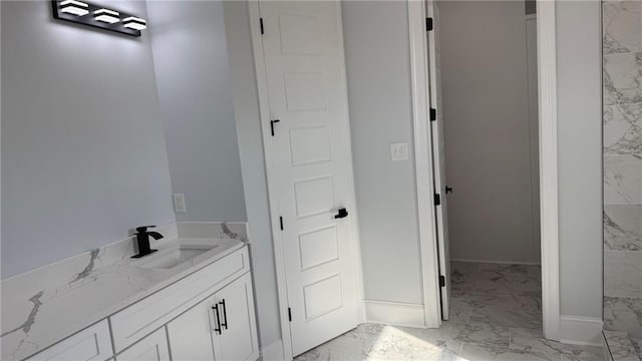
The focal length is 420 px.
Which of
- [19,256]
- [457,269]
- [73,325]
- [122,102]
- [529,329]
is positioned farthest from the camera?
[457,269]

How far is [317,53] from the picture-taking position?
8.99 feet

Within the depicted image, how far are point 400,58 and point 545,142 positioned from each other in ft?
3.38

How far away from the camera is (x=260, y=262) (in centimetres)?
253

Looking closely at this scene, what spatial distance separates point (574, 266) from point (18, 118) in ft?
9.97

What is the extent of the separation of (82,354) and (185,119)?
4.62 feet

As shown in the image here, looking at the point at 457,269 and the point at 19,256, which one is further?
the point at 457,269

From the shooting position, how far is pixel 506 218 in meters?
3.99

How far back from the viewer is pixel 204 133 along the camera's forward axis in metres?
2.46

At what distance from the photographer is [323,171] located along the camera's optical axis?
9.17 ft

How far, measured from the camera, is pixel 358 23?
9.30ft

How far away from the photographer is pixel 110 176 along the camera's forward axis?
2.20 m

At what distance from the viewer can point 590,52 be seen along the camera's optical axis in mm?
2389

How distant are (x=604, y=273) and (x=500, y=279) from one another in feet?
4.13

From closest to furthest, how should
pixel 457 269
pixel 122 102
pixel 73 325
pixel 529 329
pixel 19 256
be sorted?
pixel 73 325
pixel 19 256
pixel 122 102
pixel 529 329
pixel 457 269

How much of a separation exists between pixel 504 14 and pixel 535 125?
40.2 inches

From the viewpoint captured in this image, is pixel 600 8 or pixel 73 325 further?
pixel 600 8

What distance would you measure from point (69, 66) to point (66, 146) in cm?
39

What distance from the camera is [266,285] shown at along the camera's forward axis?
2.57 meters

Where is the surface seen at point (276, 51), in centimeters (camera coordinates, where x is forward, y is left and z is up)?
(255, 27, 78)

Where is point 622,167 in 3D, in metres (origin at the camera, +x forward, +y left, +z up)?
(2.39, -1.71, 0.07)

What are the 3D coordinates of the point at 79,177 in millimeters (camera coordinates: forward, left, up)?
(2039, 1165, 12)
